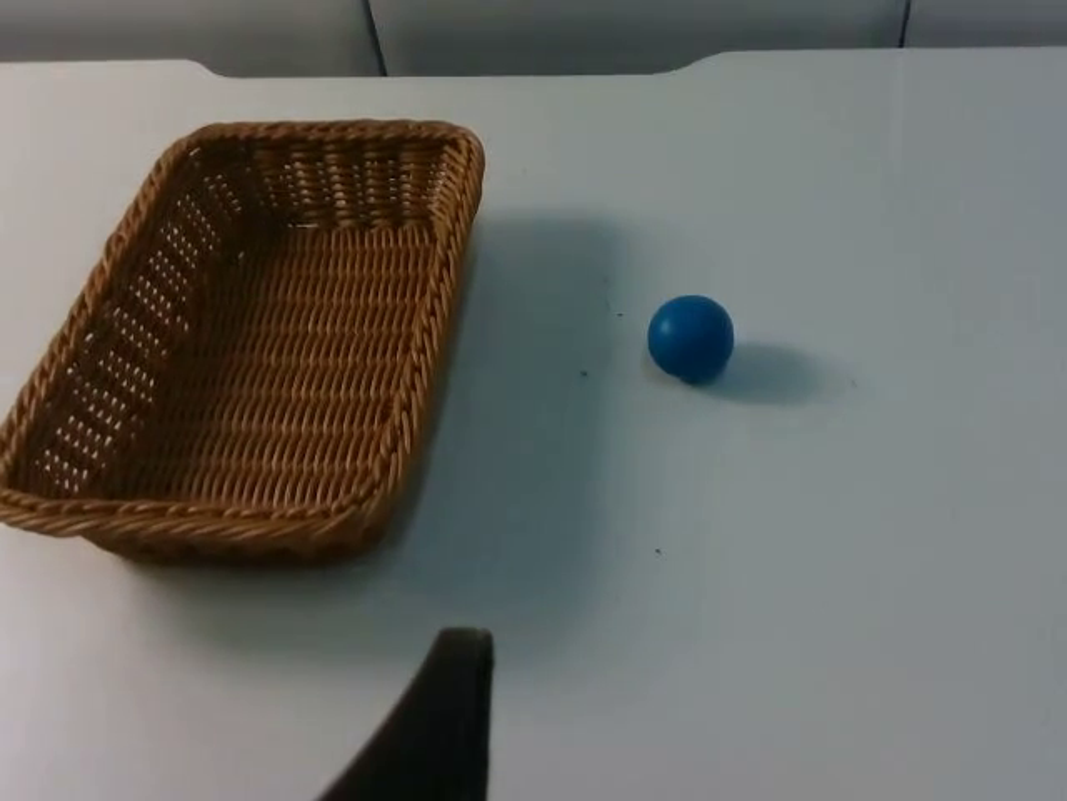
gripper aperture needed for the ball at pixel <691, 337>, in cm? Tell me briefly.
To fit around the ball at pixel <691, 337>, the fingers should spread 4.3 centimeters.
